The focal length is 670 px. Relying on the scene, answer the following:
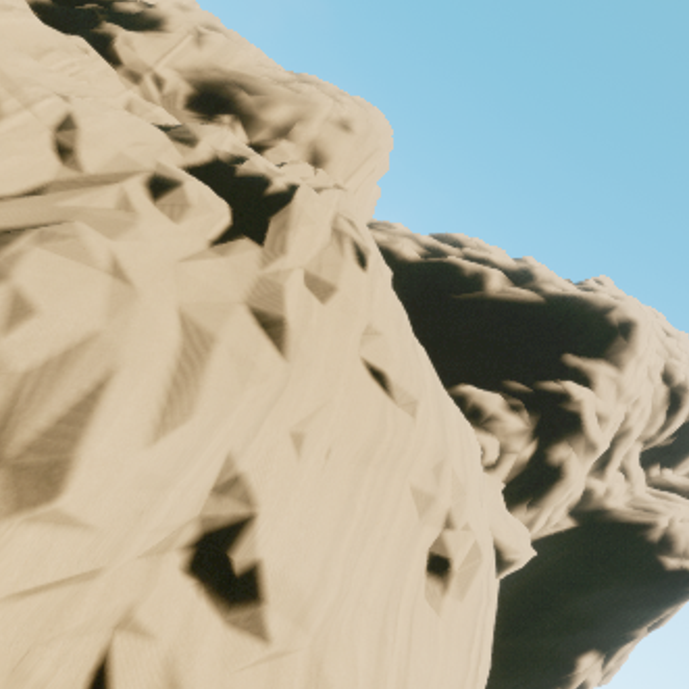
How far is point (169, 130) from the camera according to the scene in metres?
17.0

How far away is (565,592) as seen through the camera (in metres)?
37.0

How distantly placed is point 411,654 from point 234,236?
854cm

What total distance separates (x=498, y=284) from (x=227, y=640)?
992 inches

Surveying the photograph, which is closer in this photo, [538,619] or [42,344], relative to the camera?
[42,344]

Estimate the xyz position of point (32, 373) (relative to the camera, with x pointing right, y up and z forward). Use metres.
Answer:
(-3.66, -0.27, 8.58)

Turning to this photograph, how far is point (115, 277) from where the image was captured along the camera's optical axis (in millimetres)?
10306

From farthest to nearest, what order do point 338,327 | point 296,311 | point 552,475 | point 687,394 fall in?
point 687,394 > point 552,475 > point 338,327 > point 296,311

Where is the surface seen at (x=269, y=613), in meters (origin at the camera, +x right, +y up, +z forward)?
(-1.01, -3.83, 10.53)

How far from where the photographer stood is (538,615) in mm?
37086

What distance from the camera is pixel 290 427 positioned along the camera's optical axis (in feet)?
35.6

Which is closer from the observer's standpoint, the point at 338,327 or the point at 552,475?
the point at 338,327

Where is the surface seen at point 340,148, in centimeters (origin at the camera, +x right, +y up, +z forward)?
(-9, 659, 2174)

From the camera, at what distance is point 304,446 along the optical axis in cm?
1100

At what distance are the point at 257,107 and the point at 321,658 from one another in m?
16.4

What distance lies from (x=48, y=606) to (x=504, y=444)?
22200 mm

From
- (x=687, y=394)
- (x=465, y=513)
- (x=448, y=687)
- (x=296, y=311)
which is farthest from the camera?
(x=687, y=394)

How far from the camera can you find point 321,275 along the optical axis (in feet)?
43.6

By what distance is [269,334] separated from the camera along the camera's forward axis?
11.2 meters

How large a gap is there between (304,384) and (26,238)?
15.0ft

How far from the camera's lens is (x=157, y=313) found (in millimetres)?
10136

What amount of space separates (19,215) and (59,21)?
16241mm

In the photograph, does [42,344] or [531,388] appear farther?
[531,388]
